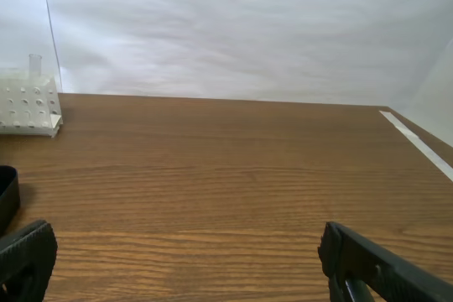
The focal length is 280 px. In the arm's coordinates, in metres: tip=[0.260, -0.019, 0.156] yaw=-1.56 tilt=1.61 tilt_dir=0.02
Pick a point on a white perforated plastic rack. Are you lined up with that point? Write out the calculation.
White perforated plastic rack: at (2, 101)
Where the gripper would land if lowered straight down: below the image
Error right in the image ≈ -0.294 m
Error up in the image ≈ 0.299 m
Image right, in the arm's axes = (cos(yaw), sin(yaw)) = (cos(-1.56), sin(-1.56)) = (0.011, -1.000)
Image up, in the arm's axes = (-sin(yaw), cos(yaw)) = (1.000, 0.011)
Move = error right × image right + error up × image up = -0.294 × (0.011, -1.000) + 0.299 × (1.000, 0.011) = (0.296, 0.297) m
Goal = tip + move = (0.260, -0.019) + (0.296, 0.297) = (0.556, 0.278) m
Length of the move = √(0.296² + 0.297²) = 0.419 m
Lined up (within 0.02 m)? 0.419 ≥ 0.02, so no
